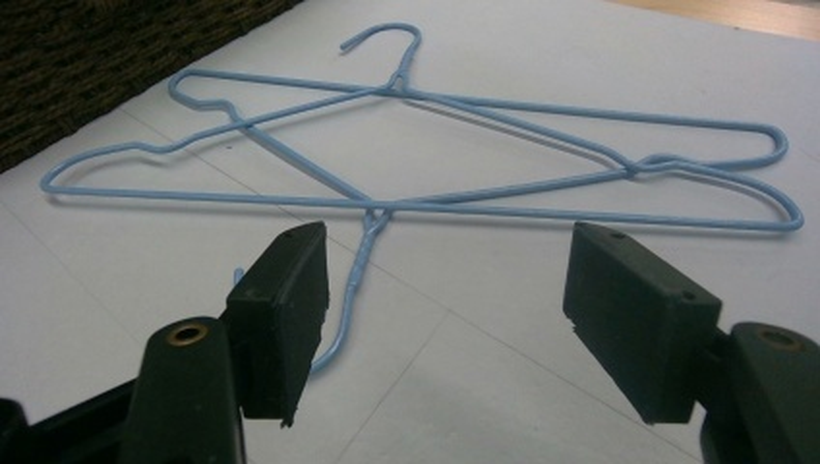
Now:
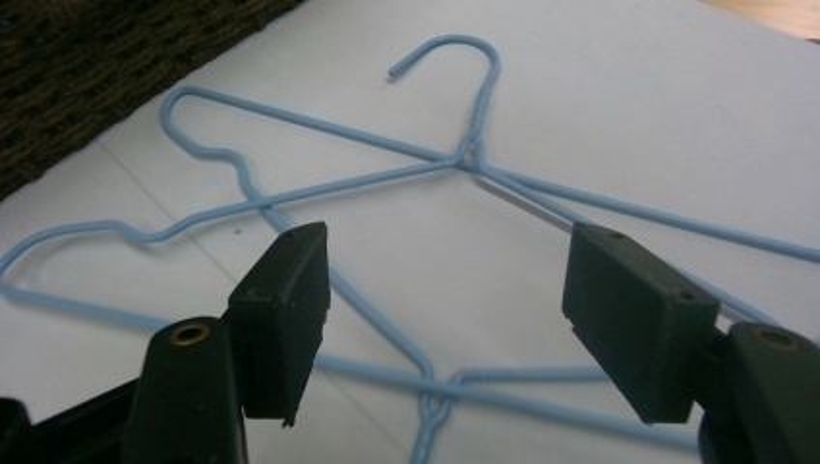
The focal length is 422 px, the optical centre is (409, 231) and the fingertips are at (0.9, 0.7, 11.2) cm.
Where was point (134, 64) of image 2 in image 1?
[150, 50]
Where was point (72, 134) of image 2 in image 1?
[101, 99]
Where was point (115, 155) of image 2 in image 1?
[133, 115]
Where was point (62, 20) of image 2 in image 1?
[104, 10]
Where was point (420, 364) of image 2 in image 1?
[364, 199]
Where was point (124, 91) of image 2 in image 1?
[142, 70]
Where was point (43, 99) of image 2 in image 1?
[83, 70]
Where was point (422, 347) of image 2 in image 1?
[365, 191]
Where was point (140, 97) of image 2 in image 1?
[153, 77]
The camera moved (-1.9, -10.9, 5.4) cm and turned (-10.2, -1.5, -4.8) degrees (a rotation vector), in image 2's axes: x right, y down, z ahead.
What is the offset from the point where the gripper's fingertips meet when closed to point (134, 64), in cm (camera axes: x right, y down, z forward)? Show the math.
In image 1: (150, 50)
Lens distortion: small
Corrected for the turn = (150, 50) rotated by (10.2, 1.5, 4.8) degrees = (160, -67)
Shift in y = -67 - 64 = -131 px
Pixels from centre = -67 - 231 = -298 px
Depth = (focal length * move down - pixels from centre * move ahead) / shift = (422 * (-10.9) - (-298) * 5.4) / (-131) = (-4599.8 - (-1609.2)) / (-131) = -2990.6 / (-131) = 22.8 cm
Right of the camera ≈ -15.0 cm
Down from the camera ≈ -9.1 cm
From the fingertips = (right, down, depth) - fingertips = (-15.0, -9.1, 22.8) - (0.9, 0.7, 11.2) = (-15.9, -9.8, 11.6) cm
If I closed now, would that point be between the fingertips? no
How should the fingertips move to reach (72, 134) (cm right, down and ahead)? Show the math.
In image 1: (101, 99)
Lens distortion: small
Corrected for the turn = (101, 99) rotated by (10.2, 1.5, 4.8) degrees = (110, -13)
Shift in y = -13 - 134 = -147 px
Pixels from centre = -13 - 231 = -244 px
Depth = (focal length * move down - pixels from centre * move ahead) / shift = (422 * (-10.9) - (-244) * 5.4) / (-147) = (-4599.8 - (-1317.6)) / (-147) = -3282.2 / (-147) = 22.3 cm
Right of the camera ≈ -18.0 cm
Down from the camera ≈ -5.2 cm
From the fingertips = (right, down, depth) - fingertips = (-18.0, -5.2, 22.3) - (0.9, 0.7, 11.2) = (-18.9, -5.9, 11.1) cm
If I closed now, would that point be between the fingertips? no
